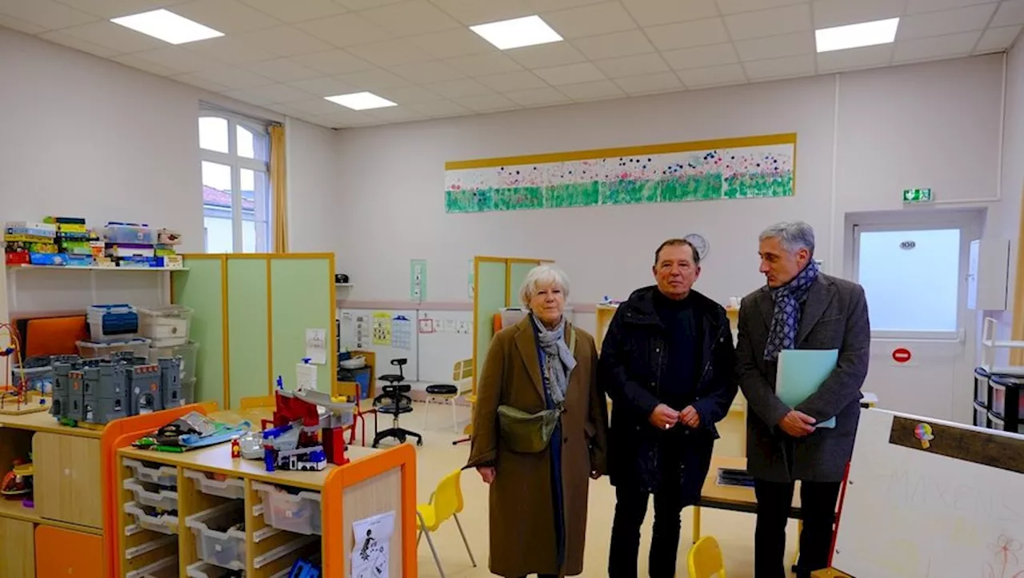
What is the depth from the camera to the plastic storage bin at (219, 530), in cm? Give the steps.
Edge pixels: (232, 500), (232, 570)
True span parallel to the image plane ≈ 25.6 cm
Span in the image = 570 − 500 = 70 px
Focal length ≈ 620 px
Distance = focal length × true span / span in the image = 620 × 25.6 / 70 = 226.7 cm
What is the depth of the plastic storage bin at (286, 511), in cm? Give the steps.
Edge pixels: (252, 488), (320, 501)
True span parallel to the image plane ≈ 23.7 cm
Span in the image = √((320 − 252)² + (501 − 488)²) = 69 px
Distance = focal length × true span / span in the image = 620 × 23.7 / 69 = 213.0 cm
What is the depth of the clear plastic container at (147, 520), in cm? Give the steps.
Edge pixels: (124, 511), (178, 523)
True span parallel to the image plane ≈ 22.0 cm
Span in the image = √((178 − 124)² + (523 − 511)²) = 55 px
Distance = focal length × true span / span in the image = 620 × 22.0 / 55 = 248.0 cm
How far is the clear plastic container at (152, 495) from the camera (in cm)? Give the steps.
Edge pixels: (122, 486), (177, 502)
True span parallel to the image plane ≈ 22.3 cm
Span in the image = √((177 − 122)² + (502 − 486)²) = 57 px
Distance = focal length × true span / span in the image = 620 × 22.3 / 57 = 242.6 cm
